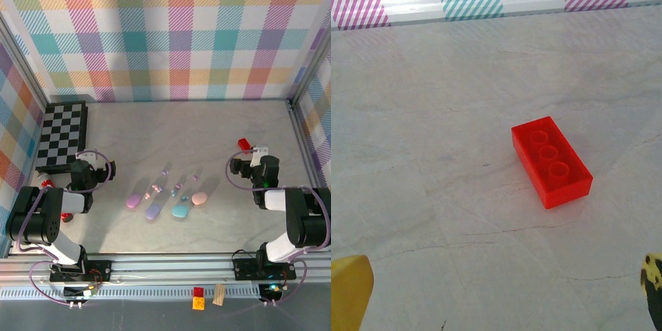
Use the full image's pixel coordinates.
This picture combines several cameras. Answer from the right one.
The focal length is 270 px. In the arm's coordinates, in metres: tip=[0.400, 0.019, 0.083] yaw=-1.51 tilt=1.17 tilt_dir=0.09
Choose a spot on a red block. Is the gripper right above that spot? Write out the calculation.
Red block: at (552, 160)
Where the gripper would land: (516, 315)
Offset right in the image ≈ 0.028 m
Offset up in the image ≈ 0.085 m
Image right, in the arm's axes = (cos(yaw), sin(yaw)) = (cos(-1.51), sin(-1.51)) = (0.061, -0.998)
Image up, in the arm's axes = (-sin(yaw), cos(yaw)) = (0.998, 0.061)
Move = offset right × image right + offset up × image up = 0.028 × (0.061, -0.998) + 0.085 × (0.998, 0.061) = (0.087, -0.023) m
New position = tip + move = (0.400, 0.019) + (0.087, -0.023) = (0.487, -0.004) m
Length of the move = √(0.087² + (-0.023)²) = 0.090 m
Lined up (within 0.02 m)? 0.090 ≥ 0.02, so no
